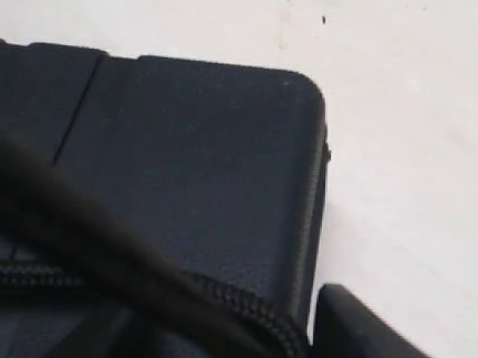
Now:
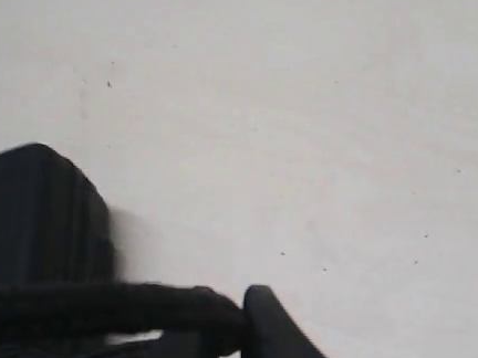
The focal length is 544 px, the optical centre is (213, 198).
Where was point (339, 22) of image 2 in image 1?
out of view
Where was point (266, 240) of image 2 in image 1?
out of view
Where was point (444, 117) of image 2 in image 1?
out of view
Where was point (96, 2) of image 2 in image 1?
out of view
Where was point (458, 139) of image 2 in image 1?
out of view
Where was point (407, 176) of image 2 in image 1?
out of view
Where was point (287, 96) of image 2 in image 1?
out of view
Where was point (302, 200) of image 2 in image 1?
out of view
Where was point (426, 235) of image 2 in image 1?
out of view
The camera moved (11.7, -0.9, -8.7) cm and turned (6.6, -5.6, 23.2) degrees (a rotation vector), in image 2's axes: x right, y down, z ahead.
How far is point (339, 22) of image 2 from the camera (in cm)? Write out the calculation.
Same point in image 1: out of view, so can't triangulate
Depth: about 31.6 cm
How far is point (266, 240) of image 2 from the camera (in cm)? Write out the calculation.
Same point in image 1: out of view, so can't triangulate
Depth: about 25.8 cm
